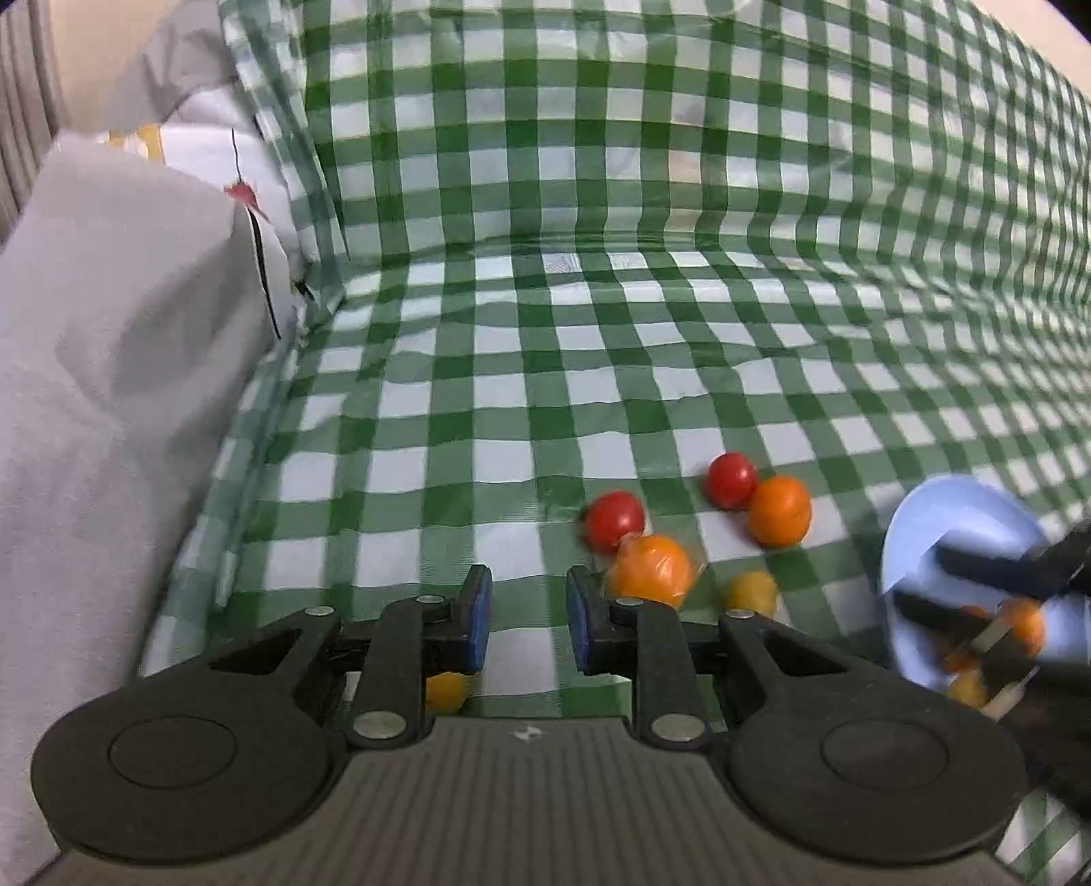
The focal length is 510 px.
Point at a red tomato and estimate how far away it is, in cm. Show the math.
Position in the image: (615, 515)
Edge pixels: (587, 537), (639, 502)
Apparent span = √((639 − 587)² + (537 − 502)²) = 63 px
Real span ≈ 3.1 cm
Distance from the camera = focal length × real span / apparent span = 510 × 3.1 / 63 = 25.1 cm
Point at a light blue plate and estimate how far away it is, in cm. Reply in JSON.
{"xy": [914, 530], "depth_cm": 23.9}
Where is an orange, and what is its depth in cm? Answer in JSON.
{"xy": [778, 509], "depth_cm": 24.4}
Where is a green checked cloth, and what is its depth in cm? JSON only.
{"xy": [607, 244], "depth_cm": 45.6}
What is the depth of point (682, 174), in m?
0.417
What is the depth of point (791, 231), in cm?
45.8
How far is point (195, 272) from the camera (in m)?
0.237
